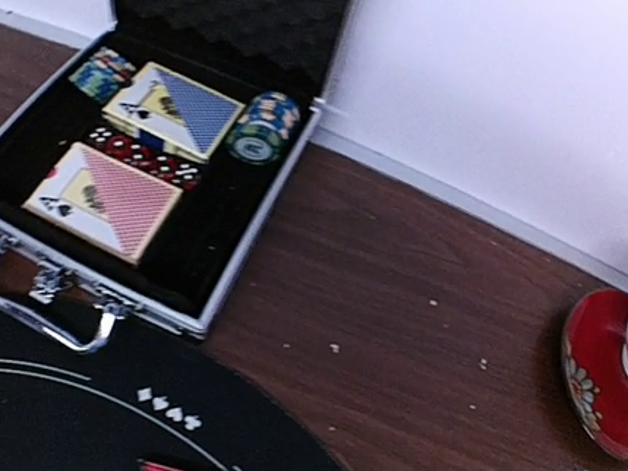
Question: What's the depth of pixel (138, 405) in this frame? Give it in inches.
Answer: 10.6 inches.

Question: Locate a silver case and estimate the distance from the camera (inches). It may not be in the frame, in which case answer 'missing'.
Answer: (258, 217), 12.6 inches

